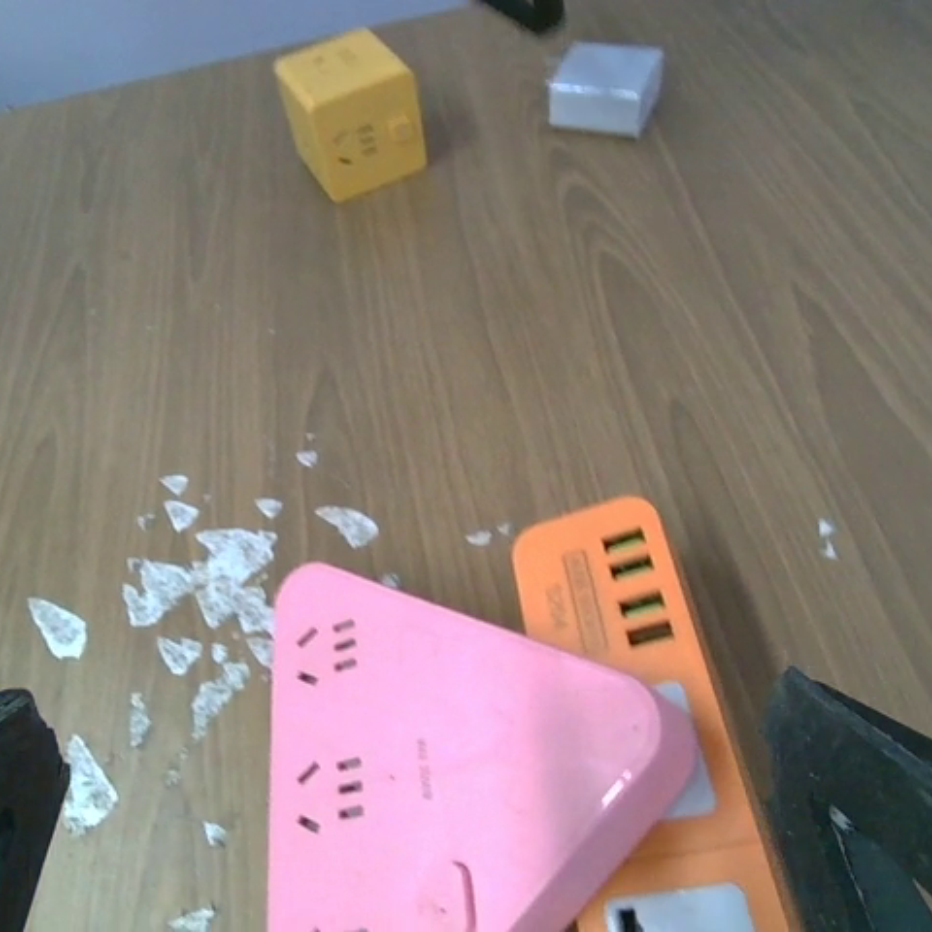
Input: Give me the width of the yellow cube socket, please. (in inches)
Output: 2.8
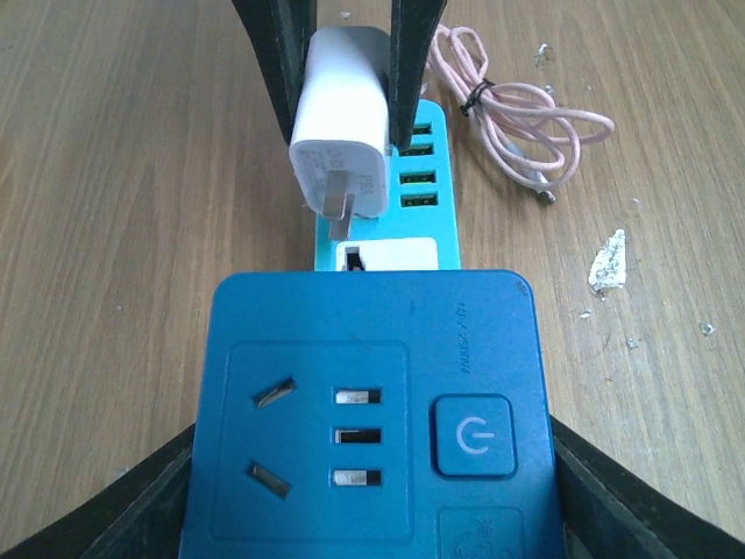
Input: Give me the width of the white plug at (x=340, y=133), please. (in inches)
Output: 1.0
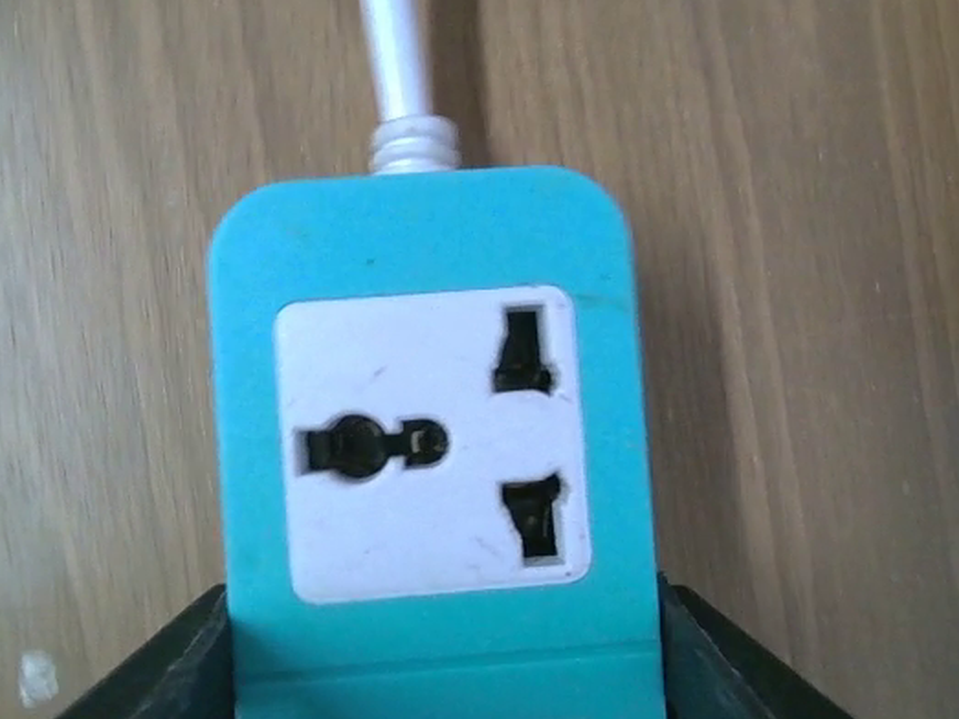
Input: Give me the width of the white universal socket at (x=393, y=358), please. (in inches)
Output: 1.3
